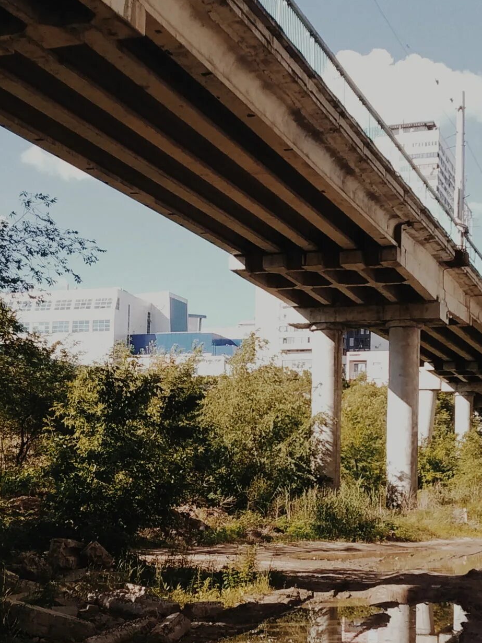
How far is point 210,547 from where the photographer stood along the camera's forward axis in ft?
63.6

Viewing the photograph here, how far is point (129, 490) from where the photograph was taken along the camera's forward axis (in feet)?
41.9

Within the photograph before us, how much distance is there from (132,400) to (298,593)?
3.94 m

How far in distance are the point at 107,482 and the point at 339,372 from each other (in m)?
16.4

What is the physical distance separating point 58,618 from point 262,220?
45.1 feet

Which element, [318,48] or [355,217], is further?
[355,217]

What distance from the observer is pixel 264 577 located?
14540 millimetres

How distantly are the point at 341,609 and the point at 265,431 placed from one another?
13.5 m

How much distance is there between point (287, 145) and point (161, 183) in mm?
3034

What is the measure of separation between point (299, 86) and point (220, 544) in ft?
32.9

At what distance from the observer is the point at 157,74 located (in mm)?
13967

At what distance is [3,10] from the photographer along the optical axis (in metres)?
11.9

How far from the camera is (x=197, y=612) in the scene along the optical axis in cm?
1138

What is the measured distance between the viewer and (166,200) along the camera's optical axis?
2043cm

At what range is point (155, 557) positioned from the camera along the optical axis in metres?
16.0

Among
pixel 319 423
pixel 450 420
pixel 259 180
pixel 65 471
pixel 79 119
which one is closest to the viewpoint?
pixel 65 471

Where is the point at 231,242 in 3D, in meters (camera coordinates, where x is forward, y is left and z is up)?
(24.95, 0.24, 2.11)

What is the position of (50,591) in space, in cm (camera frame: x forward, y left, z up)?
(1094, 236, -336)

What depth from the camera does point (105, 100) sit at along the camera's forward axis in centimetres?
1423

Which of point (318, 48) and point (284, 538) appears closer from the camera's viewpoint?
point (318, 48)

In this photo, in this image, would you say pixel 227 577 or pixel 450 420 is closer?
pixel 227 577

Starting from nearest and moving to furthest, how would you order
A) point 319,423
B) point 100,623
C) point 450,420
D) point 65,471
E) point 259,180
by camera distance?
point 100,623, point 65,471, point 259,180, point 319,423, point 450,420

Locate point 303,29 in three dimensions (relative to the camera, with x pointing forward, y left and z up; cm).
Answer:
(1635, -111, 507)
